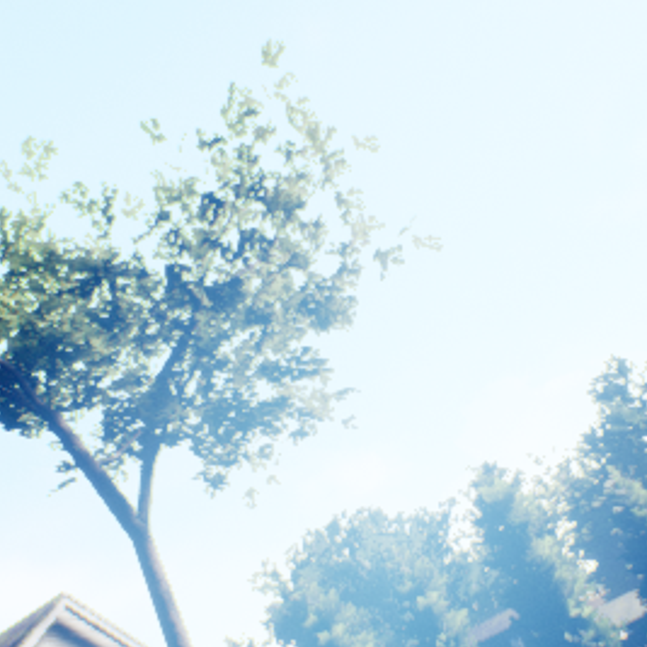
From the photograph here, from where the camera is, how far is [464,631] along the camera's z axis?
3373cm

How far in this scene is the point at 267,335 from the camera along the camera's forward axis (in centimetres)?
1983

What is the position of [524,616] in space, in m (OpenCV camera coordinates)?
(8.67, 12.68, 31.23)

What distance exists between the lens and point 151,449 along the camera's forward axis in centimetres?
2054

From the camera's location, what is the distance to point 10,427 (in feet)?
72.7

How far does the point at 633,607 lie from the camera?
5907cm

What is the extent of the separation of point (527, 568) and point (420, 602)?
17.9ft

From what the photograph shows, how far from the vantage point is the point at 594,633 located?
3012 cm

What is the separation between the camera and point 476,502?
110 ft

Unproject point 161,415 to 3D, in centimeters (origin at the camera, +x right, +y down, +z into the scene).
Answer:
(-392, 243, 1994)

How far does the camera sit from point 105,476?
20.2m

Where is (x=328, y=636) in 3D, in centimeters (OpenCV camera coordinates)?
(32, 1512, 3596)

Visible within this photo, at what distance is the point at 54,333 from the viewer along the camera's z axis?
24244 mm
